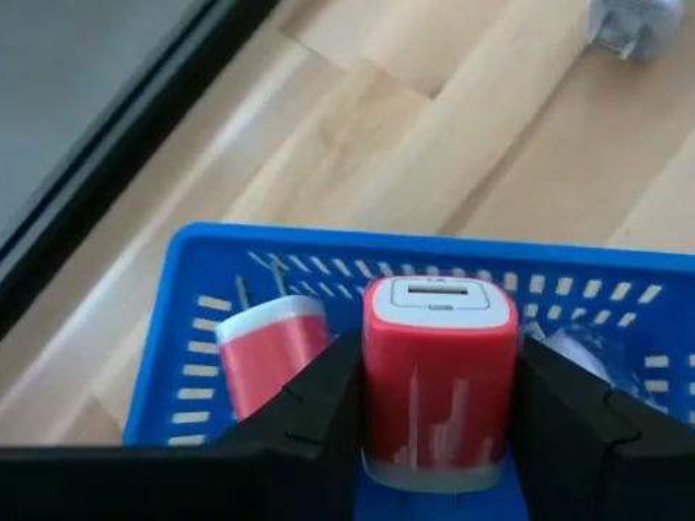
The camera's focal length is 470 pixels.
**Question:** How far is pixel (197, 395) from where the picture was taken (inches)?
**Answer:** 6.0 inches or so.

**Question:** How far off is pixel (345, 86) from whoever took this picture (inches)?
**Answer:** Around 8.1 inches.

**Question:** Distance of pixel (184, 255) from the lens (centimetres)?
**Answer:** About 14.2 centimetres from the camera.

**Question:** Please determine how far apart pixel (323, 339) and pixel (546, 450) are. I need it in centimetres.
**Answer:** Roughly 6.6 centimetres in a straight line.

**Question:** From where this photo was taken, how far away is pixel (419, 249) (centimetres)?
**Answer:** Somewhere near 11.7 centimetres.

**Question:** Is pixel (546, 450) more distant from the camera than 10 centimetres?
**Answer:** No.

